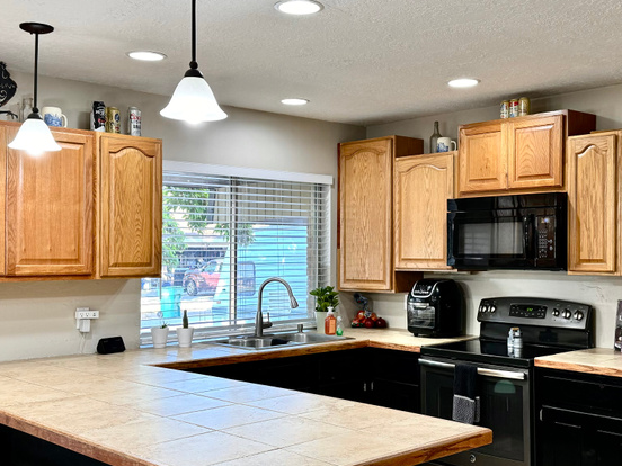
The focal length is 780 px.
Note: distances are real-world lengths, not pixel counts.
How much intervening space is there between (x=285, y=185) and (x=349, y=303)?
1.01 metres

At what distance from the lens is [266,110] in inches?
204

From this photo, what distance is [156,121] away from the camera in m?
4.64

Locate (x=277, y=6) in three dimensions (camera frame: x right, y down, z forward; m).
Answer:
(-0.12, -0.85, 2.92)

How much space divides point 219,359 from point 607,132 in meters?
2.39

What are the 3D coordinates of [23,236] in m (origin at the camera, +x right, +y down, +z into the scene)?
(-1.37, 0.02, 3.80)

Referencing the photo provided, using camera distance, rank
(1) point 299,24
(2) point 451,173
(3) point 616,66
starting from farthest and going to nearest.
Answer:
(2) point 451,173, (3) point 616,66, (1) point 299,24

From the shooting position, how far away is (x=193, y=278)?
4.91m

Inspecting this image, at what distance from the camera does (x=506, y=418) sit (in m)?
4.08

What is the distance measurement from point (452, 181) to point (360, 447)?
2.95 m

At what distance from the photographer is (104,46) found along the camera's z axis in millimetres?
3537

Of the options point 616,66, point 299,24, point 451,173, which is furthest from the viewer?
point 451,173

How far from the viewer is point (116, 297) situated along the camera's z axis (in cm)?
442

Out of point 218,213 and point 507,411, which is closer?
point 507,411

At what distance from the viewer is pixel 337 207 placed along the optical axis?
562 centimetres

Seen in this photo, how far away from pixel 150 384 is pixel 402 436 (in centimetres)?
139

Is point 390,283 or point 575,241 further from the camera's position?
point 390,283

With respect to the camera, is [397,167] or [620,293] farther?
[397,167]

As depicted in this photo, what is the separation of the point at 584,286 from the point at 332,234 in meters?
1.85

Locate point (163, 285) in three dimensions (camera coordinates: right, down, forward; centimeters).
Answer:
(-88, 32, 473)

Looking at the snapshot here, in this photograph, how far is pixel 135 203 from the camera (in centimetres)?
419

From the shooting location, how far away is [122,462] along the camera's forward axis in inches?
84.2

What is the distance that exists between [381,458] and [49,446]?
5.06ft
